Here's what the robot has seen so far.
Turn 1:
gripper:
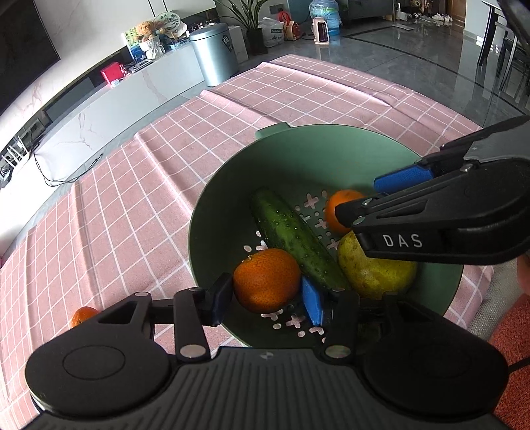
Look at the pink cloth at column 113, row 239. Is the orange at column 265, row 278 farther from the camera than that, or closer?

Closer

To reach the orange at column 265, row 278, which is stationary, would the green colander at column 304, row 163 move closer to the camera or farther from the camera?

Closer

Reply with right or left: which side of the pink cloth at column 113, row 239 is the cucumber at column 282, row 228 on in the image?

Right

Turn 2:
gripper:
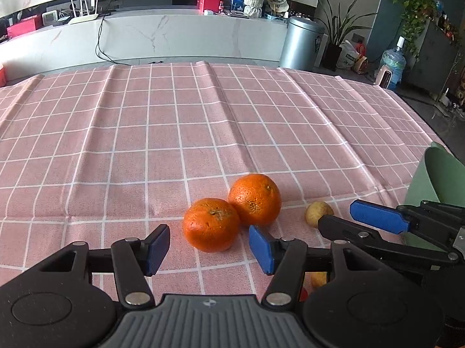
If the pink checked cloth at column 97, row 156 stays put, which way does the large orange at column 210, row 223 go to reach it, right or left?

Left

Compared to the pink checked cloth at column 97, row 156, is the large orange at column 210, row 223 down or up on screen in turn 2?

Down

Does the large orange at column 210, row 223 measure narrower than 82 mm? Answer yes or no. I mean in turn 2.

Yes

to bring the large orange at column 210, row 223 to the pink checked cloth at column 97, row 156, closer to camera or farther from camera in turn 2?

Farther

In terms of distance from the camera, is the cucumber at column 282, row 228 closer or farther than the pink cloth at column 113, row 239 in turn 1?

Closer

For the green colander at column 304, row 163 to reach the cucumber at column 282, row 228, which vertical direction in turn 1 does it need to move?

Down

